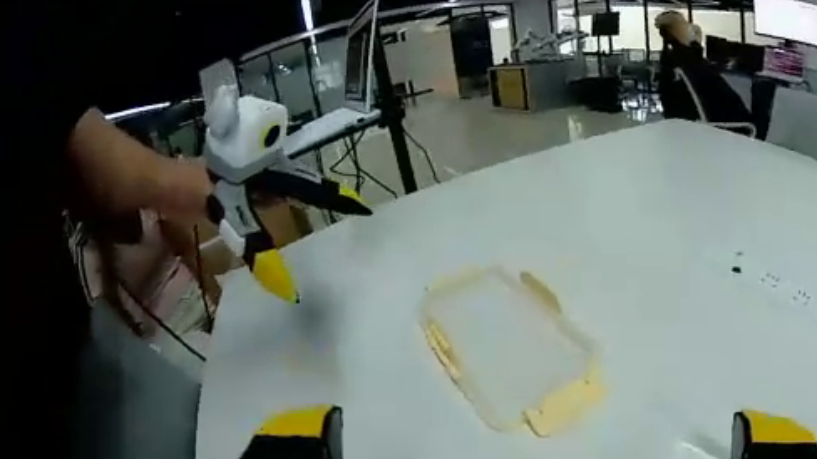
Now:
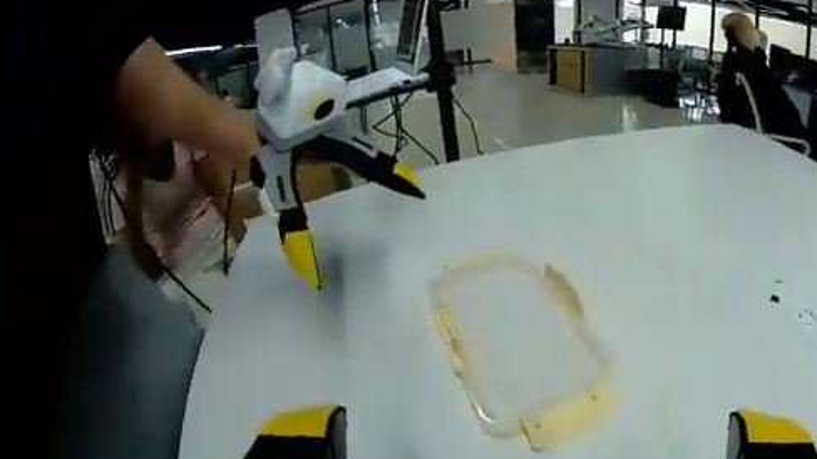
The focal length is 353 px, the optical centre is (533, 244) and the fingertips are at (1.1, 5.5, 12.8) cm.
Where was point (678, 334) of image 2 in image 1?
[653, 315]
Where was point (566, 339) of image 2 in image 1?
[551, 335]
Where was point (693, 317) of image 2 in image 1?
[664, 299]
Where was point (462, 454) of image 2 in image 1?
[472, 452]
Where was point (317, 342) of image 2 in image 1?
[312, 376]
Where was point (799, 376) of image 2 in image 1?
[772, 334]
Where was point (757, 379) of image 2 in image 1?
[733, 346]
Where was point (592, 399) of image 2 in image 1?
[586, 383]
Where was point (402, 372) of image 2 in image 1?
[401, 389]
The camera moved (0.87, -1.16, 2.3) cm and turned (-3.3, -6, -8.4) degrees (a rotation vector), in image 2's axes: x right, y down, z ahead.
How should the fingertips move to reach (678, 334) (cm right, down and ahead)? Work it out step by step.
Match in image 1: (653, 315)
Lens distortion: too large to triangulate
Estimated depth ≈ 27.3 cm
Right of the camera ≈ 12.2 cm
Down from the camera ≈ 7.5 cm
From the fingertips = (right, down, depth) - fingertips = (12.2, 7.5, 27.3) - (1.1, 5.5, 12.8) = (11.1, 2.0, 14.5) cm
Between the fingers? no
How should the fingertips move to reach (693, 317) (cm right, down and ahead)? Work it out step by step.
Match in image 1: (664, 299)
Lens distortion: too large to triangulate
Estimated depth ≈ 28.6 cm
Right of the camera ≈ 14.2 cm
Down from the camera ≈ 6.5 cm
From the fingertips = (right, down, depth) - fingertips = (14.2, 6.5, 28.6) - (1.1, 5.5, 12.8) = (13.1, 1.0, 15.8) cm
Between the fingers? no
